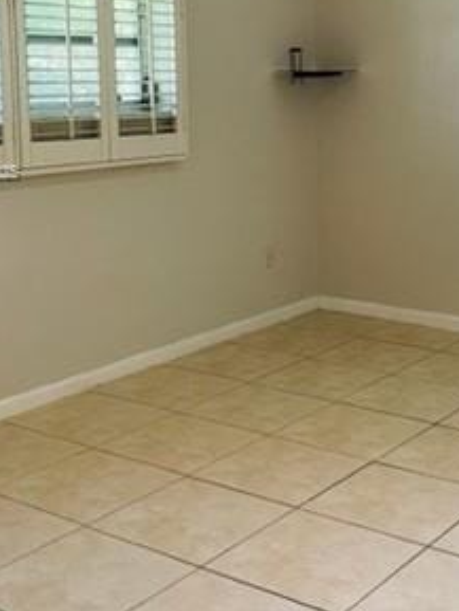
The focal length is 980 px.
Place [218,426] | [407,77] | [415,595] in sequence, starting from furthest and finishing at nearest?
[407,77], [218,426], [415,595]

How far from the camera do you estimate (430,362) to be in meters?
4.38

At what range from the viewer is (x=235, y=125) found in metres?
4.71

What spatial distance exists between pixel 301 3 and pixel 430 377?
2.09 metres

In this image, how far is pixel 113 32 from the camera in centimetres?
390

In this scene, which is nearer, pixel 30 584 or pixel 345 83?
pixel 30 584

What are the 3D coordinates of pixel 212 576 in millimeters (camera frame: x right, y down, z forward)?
(-39, 681, 2620)

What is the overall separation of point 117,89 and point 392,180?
5.41ft

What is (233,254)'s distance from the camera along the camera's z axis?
4.84 meters

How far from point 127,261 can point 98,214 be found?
0.28 metres

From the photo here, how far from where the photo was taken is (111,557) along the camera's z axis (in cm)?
275

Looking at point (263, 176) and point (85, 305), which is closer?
point (85, 305)

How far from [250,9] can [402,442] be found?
91.1 inches

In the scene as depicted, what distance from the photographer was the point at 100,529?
2905 millimetres

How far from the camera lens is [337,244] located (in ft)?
17.3

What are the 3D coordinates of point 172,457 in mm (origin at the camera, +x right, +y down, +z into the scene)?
(-189, 503, 3412)

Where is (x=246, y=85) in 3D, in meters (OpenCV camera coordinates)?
(0.08, -1.08, 4.72)

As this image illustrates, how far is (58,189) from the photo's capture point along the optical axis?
391 centimetres

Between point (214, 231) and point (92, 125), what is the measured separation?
101cm

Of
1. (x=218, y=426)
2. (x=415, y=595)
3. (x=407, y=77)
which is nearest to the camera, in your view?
(x=415, y=595)

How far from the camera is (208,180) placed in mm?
4611

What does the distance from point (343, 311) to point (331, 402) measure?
146 centimetres
